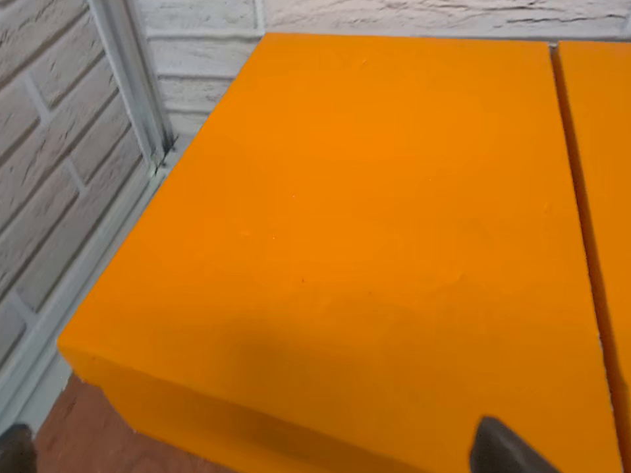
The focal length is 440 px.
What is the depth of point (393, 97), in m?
0.336
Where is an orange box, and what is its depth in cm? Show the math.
Position in the image: (340, 298)
Edge pixels: (62, 352), (586, 263)
Size in pixels = sqrt((586 - 62)^2 + (352 - 263)^2) = 532 px
Physical size ≈ 26.9 cm
Depth = focal length * physical size / size in pixels = 440 * 26.9 / 532 = 22.2 cm
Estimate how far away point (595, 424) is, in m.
0.167
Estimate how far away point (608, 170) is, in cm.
25.5
